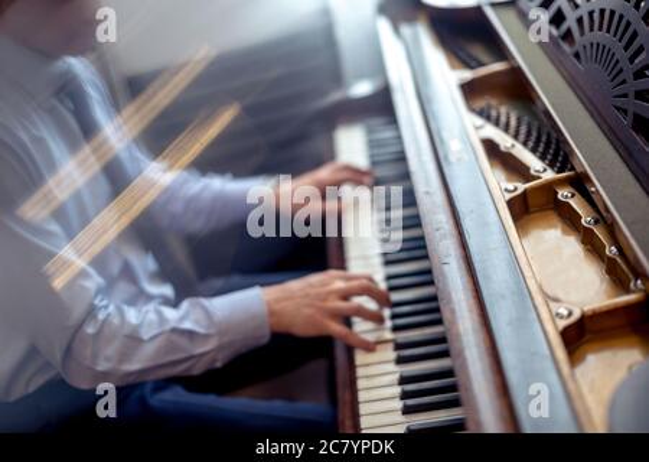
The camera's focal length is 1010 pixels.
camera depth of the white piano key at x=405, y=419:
150 cm
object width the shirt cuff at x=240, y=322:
13 cm
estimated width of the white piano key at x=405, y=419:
2 cm
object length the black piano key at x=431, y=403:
9 cm
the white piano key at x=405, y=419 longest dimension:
15 cm
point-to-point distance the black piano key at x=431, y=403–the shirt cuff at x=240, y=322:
34 cm
